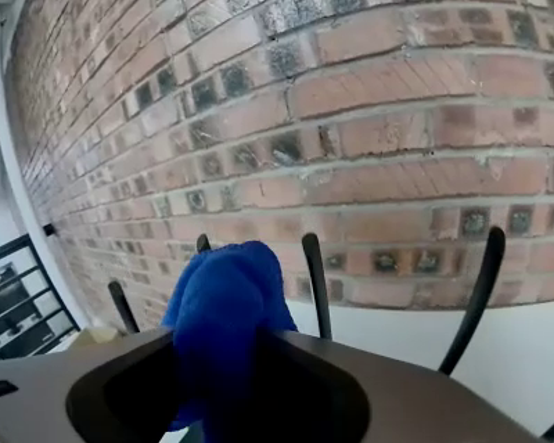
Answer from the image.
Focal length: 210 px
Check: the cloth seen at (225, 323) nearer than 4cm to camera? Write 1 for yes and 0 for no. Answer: 0
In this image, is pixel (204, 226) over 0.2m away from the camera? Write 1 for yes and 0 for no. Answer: 1
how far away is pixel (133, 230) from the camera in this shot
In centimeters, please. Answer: 51.5cm
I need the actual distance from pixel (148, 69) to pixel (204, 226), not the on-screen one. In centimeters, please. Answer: 34.8cm
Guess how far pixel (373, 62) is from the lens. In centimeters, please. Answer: 22.4cm
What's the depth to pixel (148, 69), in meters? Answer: 0.308m
